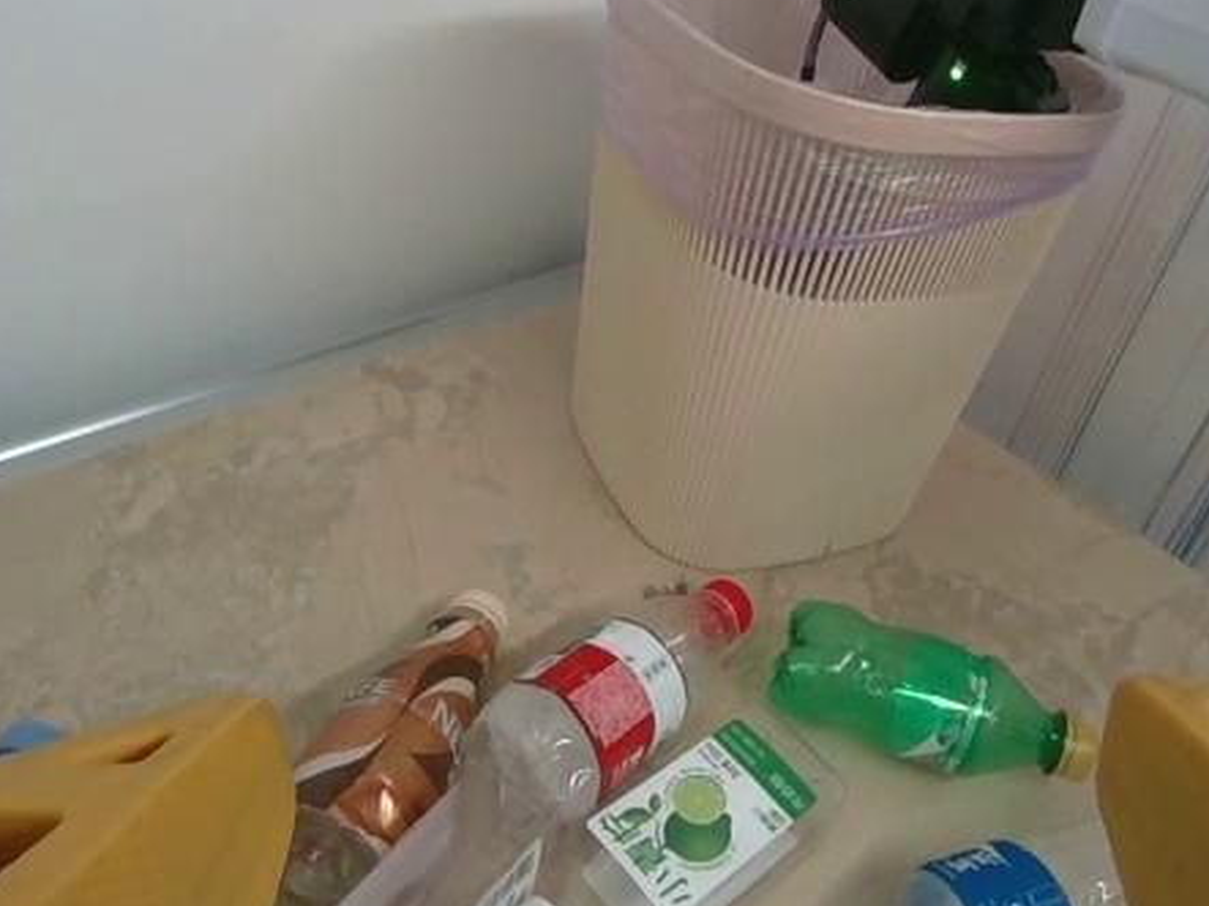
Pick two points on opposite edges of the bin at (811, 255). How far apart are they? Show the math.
Actual span ≈ 23.6 cm
Edge pixels: (597, 178), (985, 359)
Span in the image = √((985 − 597)² + (359 − 178)²) = 428 px
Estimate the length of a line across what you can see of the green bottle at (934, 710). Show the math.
Actual span ≈ 5.9 cm
Edge pixels: (918, 760), (957, 644)
Span in the image = √((957 − 918)² + (760 − 644)²) = 122 px
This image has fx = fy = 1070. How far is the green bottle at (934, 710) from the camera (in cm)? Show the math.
Distance = focal length × actual span ÷ span in the image = 1070 × 5.9 ÷ 122 = 51.7 cm
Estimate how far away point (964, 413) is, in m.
0.90
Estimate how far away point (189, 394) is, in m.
0.67
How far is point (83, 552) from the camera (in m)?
0.54
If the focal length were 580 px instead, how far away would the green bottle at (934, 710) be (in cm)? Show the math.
Distance = focal length × actual span ÷ span in the image = 580 × 5.9 ÷ 122 = 28.0 cm
